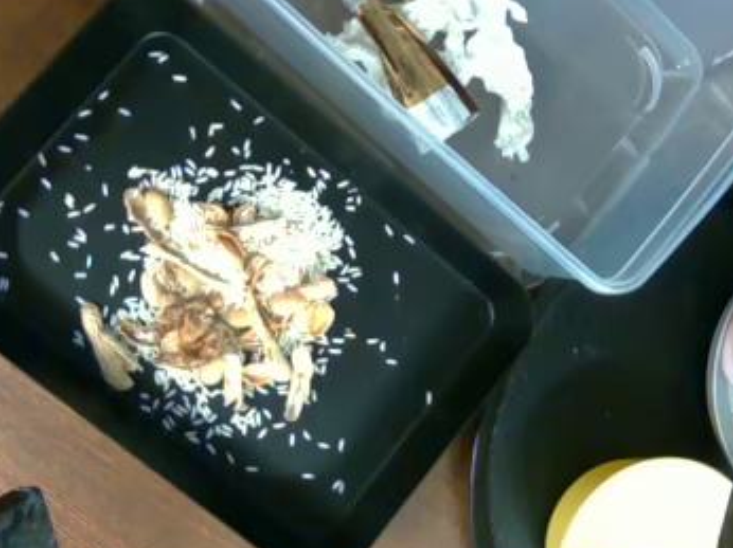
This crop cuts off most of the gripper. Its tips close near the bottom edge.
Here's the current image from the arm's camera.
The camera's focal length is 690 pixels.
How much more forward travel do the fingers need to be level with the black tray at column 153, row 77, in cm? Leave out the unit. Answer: 30.7
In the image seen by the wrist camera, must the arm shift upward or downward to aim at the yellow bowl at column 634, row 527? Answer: down
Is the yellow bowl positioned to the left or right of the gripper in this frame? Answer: right
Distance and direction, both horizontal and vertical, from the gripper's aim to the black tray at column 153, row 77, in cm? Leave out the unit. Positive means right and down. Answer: (-12.9, -0.8)
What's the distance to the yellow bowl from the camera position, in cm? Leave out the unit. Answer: 40.5
